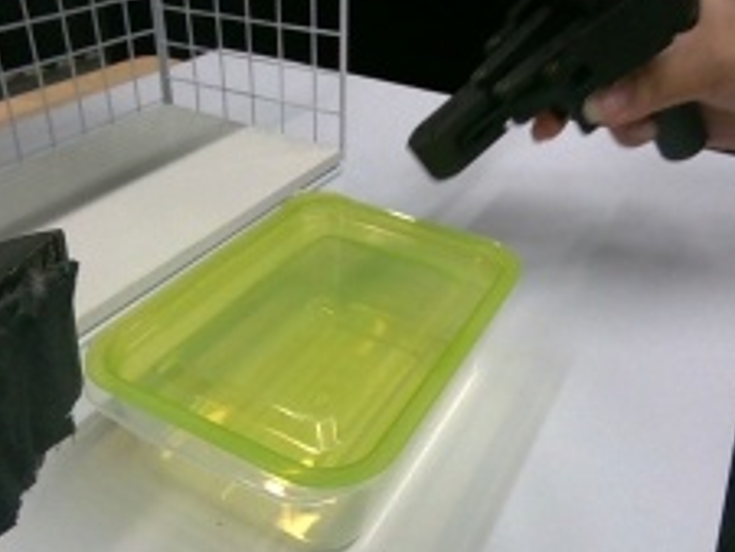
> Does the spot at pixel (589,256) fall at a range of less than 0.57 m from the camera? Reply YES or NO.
YES
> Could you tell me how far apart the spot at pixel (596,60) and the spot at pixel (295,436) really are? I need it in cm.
19.2
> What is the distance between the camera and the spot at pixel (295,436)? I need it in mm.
270
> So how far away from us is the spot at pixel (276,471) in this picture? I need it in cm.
19.6
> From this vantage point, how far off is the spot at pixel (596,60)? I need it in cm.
28.8
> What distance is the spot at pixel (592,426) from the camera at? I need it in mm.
283
